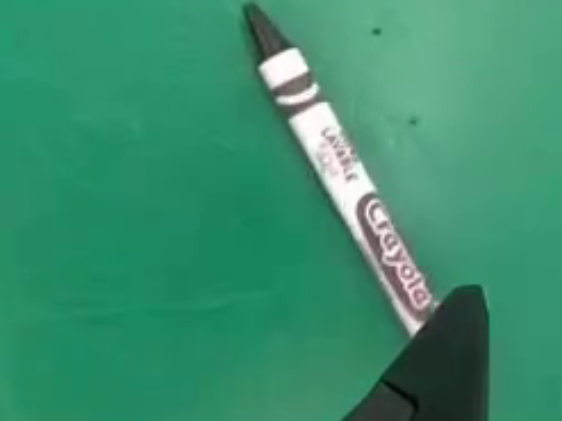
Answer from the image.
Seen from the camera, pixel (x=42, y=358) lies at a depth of 5.8 inches.
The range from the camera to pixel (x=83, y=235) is 5.8 inches.
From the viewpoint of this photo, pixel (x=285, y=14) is 5.8 inches away.
